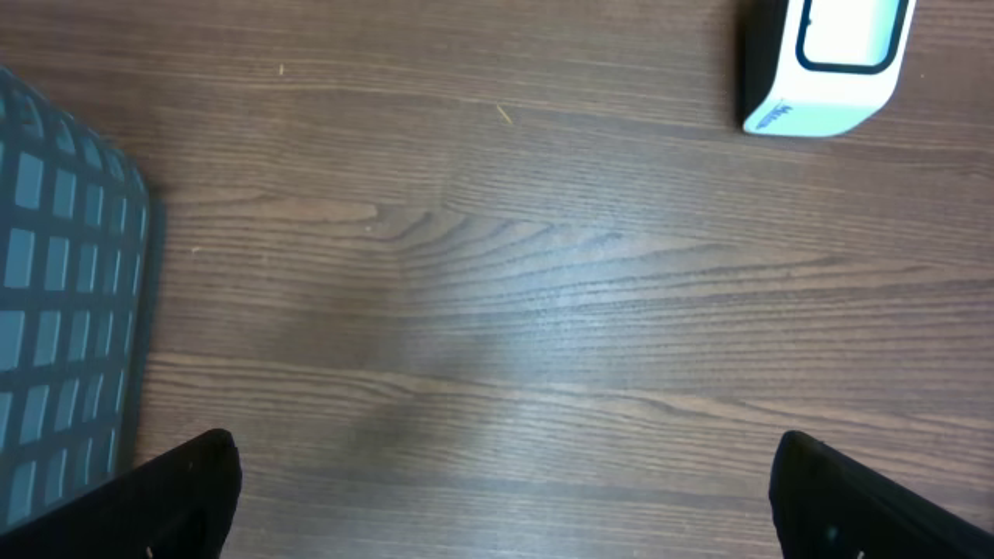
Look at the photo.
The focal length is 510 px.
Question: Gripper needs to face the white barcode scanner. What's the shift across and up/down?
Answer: 22.4cm right and 6.6cm up to line up with the white barcode scanner.

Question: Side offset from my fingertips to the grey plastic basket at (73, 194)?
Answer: For the grey plastic basket: 22.7cm left.

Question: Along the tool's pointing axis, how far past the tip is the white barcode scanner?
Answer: Roughly 31.1cm.

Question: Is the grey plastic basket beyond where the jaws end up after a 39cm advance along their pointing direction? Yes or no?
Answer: No

